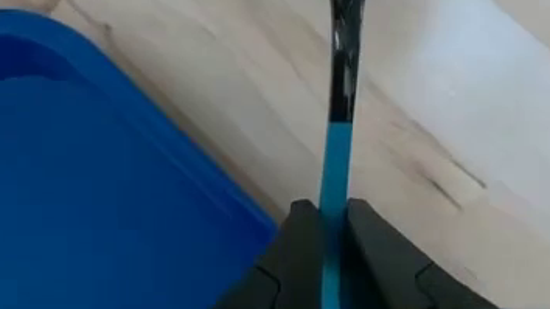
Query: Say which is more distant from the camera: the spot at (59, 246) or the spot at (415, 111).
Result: spot at (59, 246)
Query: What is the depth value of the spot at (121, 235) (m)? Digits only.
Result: 0.199
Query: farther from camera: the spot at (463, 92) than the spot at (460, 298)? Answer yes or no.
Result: yes
